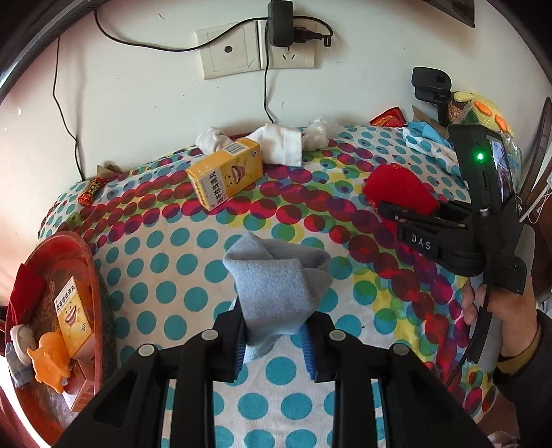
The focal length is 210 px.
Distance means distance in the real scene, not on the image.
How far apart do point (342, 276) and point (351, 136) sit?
26.2 centimetres

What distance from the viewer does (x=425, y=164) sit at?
283 millimetres

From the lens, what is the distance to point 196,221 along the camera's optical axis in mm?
235

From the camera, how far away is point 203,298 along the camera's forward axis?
183 mm

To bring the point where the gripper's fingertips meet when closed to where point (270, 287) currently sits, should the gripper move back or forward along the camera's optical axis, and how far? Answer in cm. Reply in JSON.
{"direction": "back", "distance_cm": 4.4}

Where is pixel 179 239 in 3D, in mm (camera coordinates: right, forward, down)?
(-104, 221, 1)

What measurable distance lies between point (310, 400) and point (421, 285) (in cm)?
15.4

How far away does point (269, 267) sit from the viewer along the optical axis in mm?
90

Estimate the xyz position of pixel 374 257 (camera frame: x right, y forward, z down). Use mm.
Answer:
(103, 197, 20)

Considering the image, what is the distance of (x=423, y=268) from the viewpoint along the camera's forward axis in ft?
0.605

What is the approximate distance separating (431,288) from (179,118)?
1.355ft

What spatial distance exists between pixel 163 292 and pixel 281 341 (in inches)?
4.85

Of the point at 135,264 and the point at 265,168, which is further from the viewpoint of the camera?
the point at 265,168

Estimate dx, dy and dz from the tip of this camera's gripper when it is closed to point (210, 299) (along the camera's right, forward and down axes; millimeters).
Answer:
(-57, 52, 21)

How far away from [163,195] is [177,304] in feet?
0.522

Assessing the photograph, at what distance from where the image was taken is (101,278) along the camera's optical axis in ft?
0.596

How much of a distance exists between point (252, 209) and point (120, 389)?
0.706ft

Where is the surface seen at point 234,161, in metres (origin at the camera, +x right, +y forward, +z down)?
(-0.041, 0.219, -0.085)

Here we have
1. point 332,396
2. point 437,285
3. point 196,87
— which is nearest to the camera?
point 332,396

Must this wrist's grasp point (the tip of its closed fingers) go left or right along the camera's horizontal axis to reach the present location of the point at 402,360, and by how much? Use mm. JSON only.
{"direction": "right", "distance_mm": 46}

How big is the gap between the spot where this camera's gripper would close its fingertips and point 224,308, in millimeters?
69

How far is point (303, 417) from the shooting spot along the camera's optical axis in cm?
12.2

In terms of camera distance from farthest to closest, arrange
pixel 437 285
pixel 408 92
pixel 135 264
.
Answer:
1. pixel 408 92
2. pixel 135 264
3. pixel 437 285

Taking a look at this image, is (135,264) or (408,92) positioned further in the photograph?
(408,92)

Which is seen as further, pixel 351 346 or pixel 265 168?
pixel 265 168

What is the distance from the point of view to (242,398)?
0.436ft

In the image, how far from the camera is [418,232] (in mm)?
135
